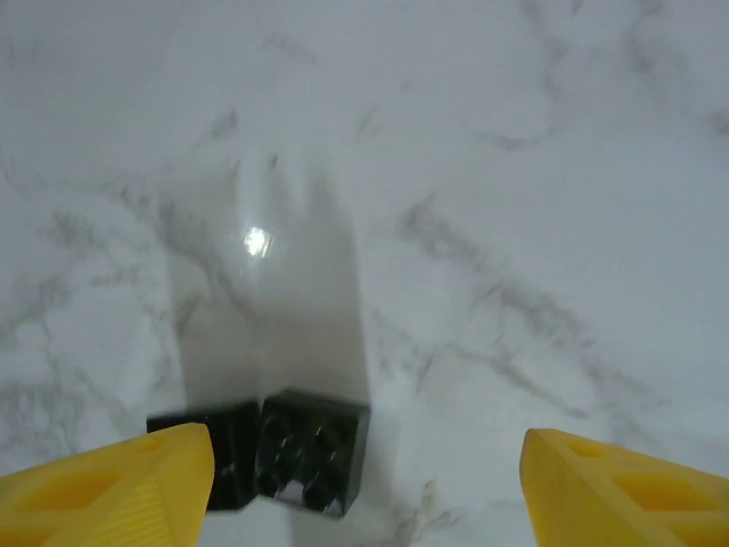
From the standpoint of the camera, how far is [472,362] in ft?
0.48

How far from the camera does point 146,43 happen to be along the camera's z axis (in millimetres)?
187

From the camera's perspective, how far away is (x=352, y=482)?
140 millimetres

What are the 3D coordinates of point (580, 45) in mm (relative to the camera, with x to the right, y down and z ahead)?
(71, -76, 146)

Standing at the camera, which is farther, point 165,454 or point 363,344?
point 363,344

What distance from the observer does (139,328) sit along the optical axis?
178 mm

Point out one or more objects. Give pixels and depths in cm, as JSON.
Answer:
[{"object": "marble tabletop", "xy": [513, 172], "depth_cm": 14.8}]

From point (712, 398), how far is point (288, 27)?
0.19m

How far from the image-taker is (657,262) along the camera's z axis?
0.445ft

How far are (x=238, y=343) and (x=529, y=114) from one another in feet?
0.43

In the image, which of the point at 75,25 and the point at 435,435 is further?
the point at 75,25

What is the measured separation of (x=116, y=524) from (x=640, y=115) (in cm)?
16.7

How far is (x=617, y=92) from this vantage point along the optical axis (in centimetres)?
14.2

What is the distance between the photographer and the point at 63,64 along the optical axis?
0.20 m

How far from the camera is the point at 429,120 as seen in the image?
0.16 m

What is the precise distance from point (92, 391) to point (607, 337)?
19.3 cm

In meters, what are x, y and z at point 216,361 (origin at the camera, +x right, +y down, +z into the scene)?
(-0.056, 0.032, 0.169)

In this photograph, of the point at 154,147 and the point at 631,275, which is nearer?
the point at 631,275
